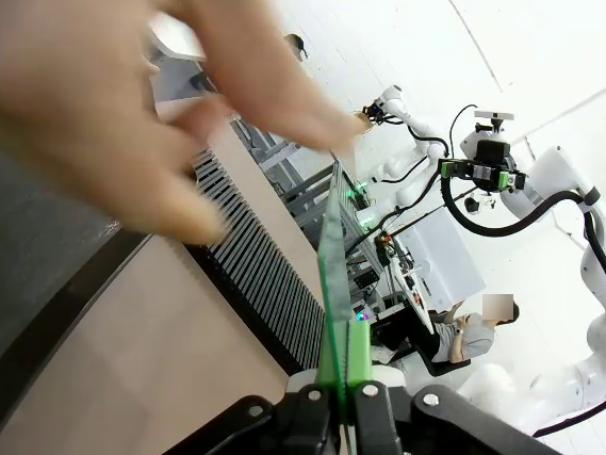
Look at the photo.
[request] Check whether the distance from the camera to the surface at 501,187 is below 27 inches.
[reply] yes
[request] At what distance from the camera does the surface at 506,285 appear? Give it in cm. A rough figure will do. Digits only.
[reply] 388
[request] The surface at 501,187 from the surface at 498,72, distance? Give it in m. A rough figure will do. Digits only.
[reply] 3.75
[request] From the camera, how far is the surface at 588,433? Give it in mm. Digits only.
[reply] 1947
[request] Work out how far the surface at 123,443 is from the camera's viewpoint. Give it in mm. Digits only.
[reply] 230
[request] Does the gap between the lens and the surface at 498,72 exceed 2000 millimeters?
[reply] yes
